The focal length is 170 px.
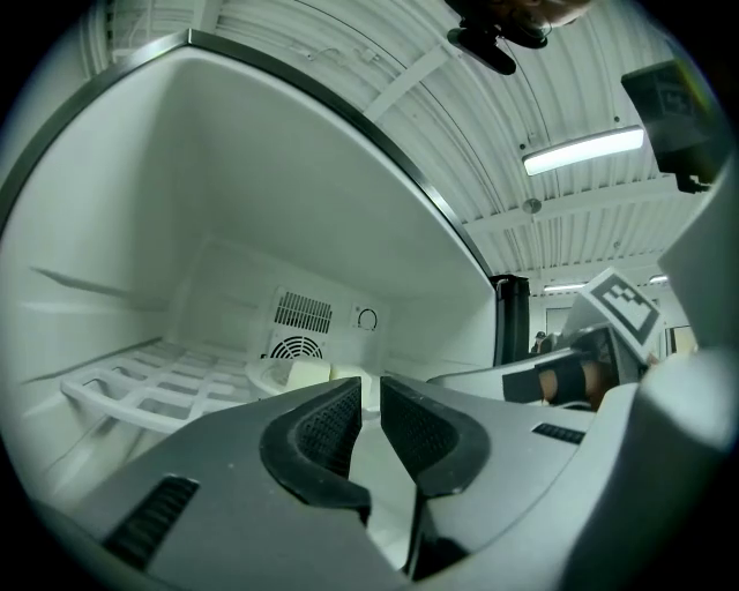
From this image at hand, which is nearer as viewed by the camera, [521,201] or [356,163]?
[356,163]

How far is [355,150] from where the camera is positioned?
0.304ft

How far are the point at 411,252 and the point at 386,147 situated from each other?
0.116 m

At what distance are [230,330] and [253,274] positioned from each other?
0.082 m

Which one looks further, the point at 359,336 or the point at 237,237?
the point at 359,336

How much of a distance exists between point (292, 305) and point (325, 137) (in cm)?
21.6

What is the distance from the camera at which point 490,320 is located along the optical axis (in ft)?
0.802

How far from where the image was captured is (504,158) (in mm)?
1687

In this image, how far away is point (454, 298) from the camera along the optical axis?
0.924 ft

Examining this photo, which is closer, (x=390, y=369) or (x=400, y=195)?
(x=400, y=195)

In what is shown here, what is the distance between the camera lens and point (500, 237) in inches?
124.27

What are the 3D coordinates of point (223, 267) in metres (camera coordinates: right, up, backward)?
(-0.190, 0.036, -0.189)

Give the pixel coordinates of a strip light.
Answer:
(582, 149)

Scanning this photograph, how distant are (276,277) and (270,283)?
0.012m

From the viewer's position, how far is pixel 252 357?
8.13 inches

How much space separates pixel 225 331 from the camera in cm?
18.7

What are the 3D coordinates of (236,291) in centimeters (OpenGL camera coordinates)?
(-17.5, 0.5, -19.9)

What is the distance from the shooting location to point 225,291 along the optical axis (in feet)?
0.623
